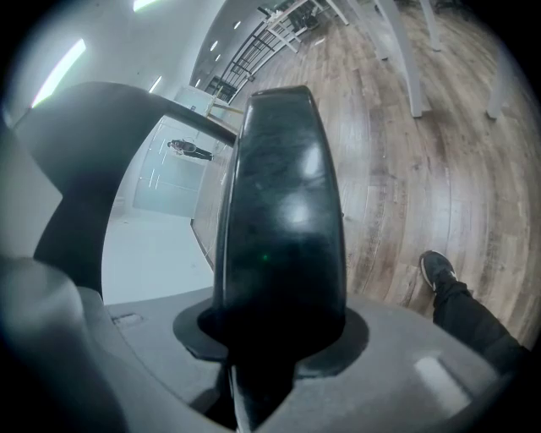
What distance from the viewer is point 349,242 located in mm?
569

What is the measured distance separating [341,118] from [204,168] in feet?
16.115

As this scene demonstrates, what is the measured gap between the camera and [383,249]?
444 millimetres

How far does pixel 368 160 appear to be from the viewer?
534 millimetres

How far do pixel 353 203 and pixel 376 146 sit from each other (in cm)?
33.3

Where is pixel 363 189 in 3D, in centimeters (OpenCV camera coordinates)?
(45.8, -14.5, 54.6)

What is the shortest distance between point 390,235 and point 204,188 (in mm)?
4298

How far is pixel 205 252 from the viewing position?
229.8 cm

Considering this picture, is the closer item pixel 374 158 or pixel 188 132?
pixel 374 158

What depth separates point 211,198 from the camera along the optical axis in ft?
8.872

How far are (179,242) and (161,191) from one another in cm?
259.6

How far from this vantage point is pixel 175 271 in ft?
4.513

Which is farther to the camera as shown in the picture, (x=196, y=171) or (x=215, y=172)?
(x=196, y=171)

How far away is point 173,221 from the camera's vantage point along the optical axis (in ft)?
11.463

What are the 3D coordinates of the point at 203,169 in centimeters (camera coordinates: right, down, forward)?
(-260.1, -184.2, 431.4)

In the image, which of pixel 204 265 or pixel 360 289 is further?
pixel 204 265

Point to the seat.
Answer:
(283,237)

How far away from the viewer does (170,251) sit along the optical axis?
180.5 centimetres
